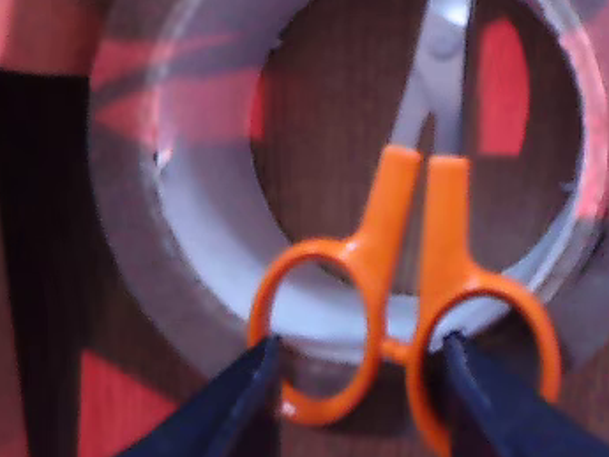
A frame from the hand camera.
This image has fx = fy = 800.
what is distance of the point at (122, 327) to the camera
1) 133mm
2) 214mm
2

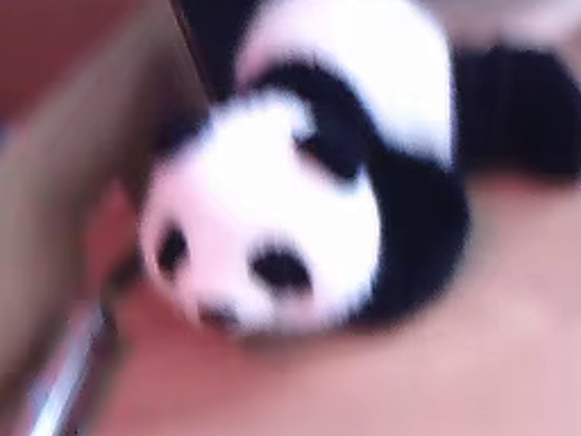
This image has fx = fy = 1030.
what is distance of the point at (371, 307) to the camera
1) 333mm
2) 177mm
1

